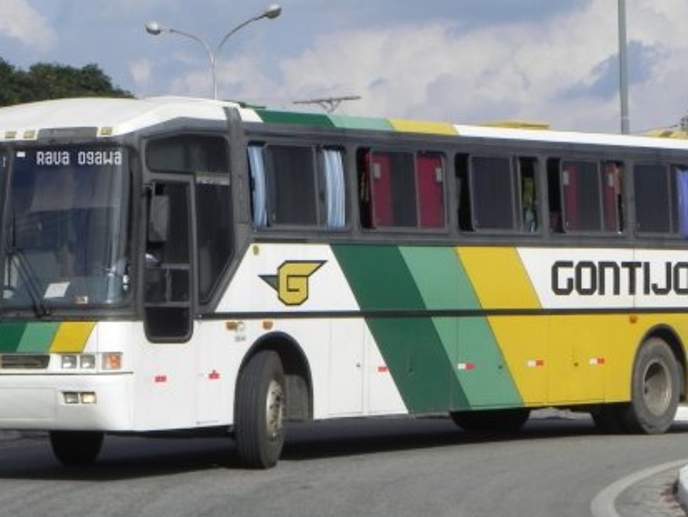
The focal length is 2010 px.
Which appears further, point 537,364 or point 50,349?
point 537,364

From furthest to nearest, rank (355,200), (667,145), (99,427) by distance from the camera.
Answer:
(667,145)
(355,200)
(99,427)

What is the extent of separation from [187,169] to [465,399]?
4958 mm

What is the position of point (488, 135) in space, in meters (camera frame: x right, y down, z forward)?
(1.64, -1.39, 22.78)

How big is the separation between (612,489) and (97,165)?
5343 millimetres

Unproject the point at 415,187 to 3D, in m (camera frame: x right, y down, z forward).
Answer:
(0.77, -0.76, 21.52)

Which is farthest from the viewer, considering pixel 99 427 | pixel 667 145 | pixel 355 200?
pixel 667 145

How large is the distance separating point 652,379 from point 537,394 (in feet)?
8.37

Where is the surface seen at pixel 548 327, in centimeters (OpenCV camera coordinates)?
(237, 80, 2325)

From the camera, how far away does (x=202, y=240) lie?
61.2 feet

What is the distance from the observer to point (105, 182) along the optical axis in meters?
17.8

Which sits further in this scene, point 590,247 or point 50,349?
point 590,247

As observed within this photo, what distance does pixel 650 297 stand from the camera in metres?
24.7

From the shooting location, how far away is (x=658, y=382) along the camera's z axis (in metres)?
25.1

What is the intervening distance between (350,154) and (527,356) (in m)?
3.69

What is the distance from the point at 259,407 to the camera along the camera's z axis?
18.9 meters

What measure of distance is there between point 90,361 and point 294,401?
2900 mm

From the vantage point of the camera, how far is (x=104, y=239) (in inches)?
696

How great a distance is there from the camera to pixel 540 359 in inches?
910

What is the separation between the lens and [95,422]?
17.4m

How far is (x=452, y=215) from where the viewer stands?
2194 cm

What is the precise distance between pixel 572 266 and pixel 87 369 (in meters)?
7.84

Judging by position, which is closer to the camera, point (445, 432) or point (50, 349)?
point (50, 349)
